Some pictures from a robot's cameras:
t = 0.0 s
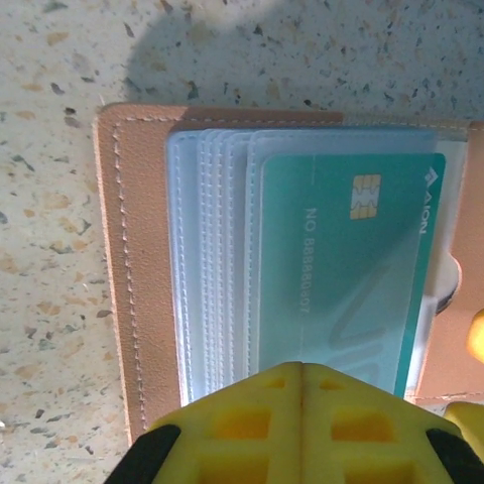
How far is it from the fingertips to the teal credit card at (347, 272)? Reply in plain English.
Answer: Distance from the claw tips to the teal credit card at (347, 272) is estimated at 30 mm.
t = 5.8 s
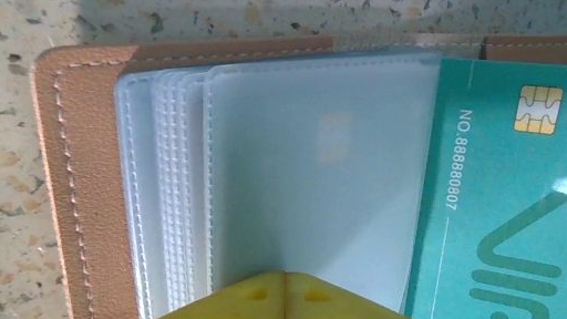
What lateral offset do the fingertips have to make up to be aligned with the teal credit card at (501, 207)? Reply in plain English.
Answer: The TCP must translate sideways to align with the teal credit card at (501, 207), by 52 mm right.
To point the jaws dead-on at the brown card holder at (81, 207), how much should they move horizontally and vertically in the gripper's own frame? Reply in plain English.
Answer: The gripper is lined up with the brown card holder at (81, 207) once it moves 37 mm left and 27 mm up.
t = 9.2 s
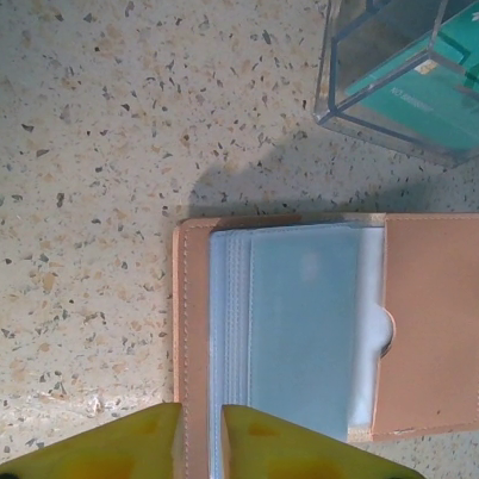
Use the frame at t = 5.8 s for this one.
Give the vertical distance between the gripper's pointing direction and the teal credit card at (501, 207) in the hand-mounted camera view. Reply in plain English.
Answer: Seen from the wrist camera, the teal credit card at (501, 207) sits off the gripper axis vertically, at 11 mm up.
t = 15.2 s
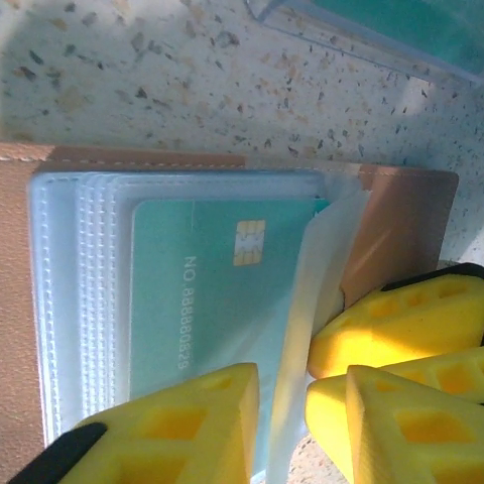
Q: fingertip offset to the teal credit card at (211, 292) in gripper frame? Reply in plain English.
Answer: Relative to the gripper's fingertips, the teal credit card at (211, 292) is positioned 22 mm left, 19 mm up and 11 mm forward.
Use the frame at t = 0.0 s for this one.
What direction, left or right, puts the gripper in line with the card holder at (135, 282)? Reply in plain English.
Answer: Aligning the TCP with the card holder at (135, 282) requires a shift to the left.
